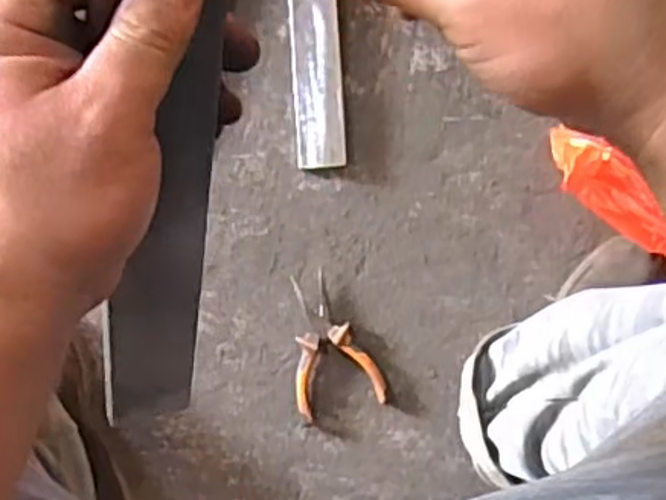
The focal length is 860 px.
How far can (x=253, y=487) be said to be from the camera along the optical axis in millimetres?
869

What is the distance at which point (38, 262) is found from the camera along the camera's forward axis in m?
0.281

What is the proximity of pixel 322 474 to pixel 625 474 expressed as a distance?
1.616ft

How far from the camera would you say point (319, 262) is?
0.884 metres

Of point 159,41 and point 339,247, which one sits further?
point 339,247

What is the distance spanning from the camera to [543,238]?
34.77 inches

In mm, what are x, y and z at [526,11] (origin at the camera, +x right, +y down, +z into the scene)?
(59, -71, 271)

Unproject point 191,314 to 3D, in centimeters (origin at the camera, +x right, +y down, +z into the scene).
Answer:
(-7.6, 3.5, 45.8)

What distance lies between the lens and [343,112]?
0.890 meters

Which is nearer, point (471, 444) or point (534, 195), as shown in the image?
point (471, 444)

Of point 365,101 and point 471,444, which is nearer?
point 471,444

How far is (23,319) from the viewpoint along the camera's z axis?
0.946ft

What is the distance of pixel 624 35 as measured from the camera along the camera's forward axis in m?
0.266

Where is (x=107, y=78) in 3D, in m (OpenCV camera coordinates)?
(-0.073, -0.054, 0.285)

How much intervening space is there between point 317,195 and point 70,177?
62.0 centimetres

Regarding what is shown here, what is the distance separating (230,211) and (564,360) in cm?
36.9

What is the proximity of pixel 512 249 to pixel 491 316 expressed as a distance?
7.2 centimetres

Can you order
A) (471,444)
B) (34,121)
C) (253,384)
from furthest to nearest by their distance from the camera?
1. (253,384)
2. (471,444)
3. (34,121)

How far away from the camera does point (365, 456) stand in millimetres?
867

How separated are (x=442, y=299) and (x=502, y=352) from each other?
10.0 centimetres

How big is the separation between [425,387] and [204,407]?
227 mm

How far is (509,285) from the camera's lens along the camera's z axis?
88.1 centimetres

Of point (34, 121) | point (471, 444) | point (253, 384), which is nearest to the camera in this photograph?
point (34, 121)
